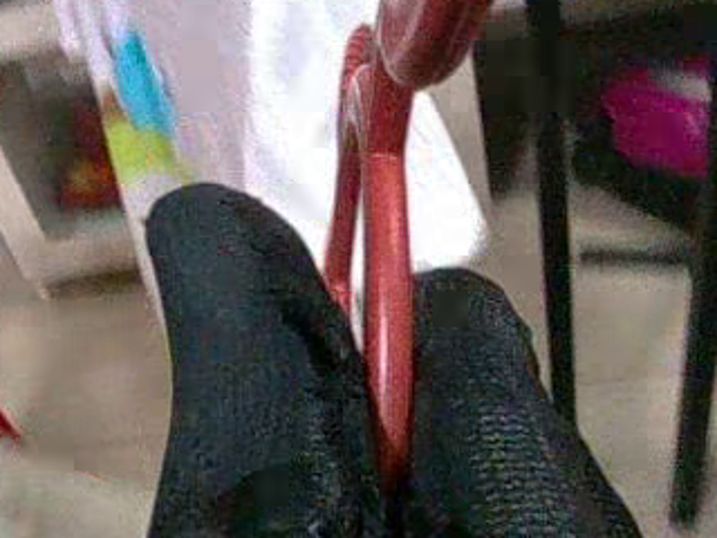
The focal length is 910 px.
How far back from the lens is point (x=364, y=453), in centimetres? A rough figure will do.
Somewhere near 7 cm.

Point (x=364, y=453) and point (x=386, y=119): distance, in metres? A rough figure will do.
Roughly 0.04 m.

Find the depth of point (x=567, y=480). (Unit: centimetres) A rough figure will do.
That's 7 cm.

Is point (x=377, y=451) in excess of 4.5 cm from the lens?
Yes

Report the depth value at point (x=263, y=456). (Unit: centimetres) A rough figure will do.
Its depth is about 6 cm.

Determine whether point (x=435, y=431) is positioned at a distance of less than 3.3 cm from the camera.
No

